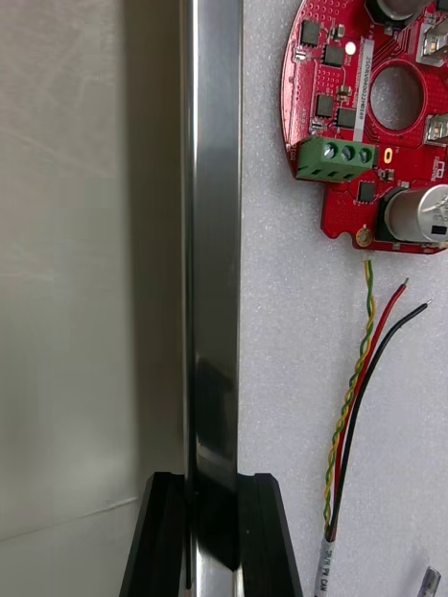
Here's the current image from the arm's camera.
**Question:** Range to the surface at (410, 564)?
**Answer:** 0.188 meters.

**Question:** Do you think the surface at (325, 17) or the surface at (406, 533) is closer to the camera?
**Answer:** The surface at (325, 17).

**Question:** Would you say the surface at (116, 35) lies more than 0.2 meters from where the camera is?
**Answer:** No.

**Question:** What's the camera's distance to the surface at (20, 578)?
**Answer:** 0.100 meters.

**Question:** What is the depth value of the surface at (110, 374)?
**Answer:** 0.102 meters.

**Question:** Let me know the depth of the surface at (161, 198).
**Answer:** 0.101 meters.

